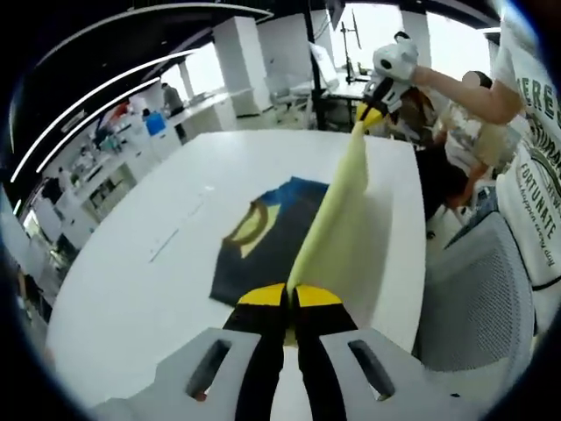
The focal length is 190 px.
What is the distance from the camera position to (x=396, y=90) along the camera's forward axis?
9.72 inches

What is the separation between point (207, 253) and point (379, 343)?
15.17 inches

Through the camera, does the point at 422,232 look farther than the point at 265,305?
Yes

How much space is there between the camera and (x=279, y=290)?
3.92 inches

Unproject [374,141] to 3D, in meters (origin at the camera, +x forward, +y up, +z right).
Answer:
(0.607, 0.242, 0.317)

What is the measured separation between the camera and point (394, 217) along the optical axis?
1.152 ft

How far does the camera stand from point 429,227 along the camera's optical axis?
1234 mm

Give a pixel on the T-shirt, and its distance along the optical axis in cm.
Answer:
(272, 237), 36.8 cm

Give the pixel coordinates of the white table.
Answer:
(131, 272)

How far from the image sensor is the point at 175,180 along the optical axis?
653 millimetres

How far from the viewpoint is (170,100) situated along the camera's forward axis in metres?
3.176

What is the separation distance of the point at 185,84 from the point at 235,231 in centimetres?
669.6

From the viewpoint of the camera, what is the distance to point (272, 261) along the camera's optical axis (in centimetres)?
32.6

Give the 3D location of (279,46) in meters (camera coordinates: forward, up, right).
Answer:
(3.424, 4.061, -0.244)

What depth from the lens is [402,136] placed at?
1.279m

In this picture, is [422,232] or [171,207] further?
[171,207]

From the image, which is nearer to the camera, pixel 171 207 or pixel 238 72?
pixel 171 207

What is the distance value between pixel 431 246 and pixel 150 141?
305.7 cm

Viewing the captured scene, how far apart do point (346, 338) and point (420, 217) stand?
0.387 metres
